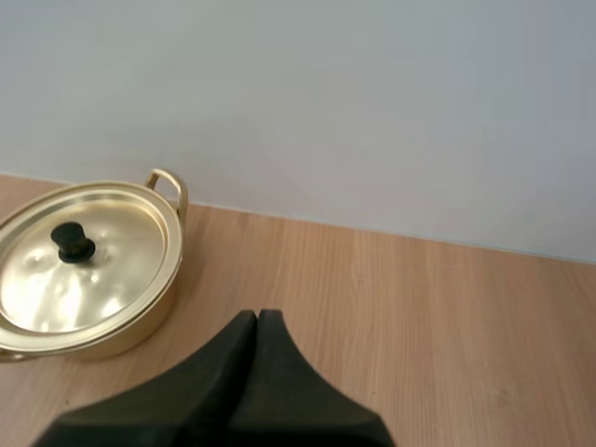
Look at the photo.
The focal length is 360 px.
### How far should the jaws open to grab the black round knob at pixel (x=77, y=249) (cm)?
About 2.3 centimetres.

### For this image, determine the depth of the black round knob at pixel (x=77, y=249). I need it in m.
About 0.289 metres.

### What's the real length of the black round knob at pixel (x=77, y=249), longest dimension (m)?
About 0.034 metres.

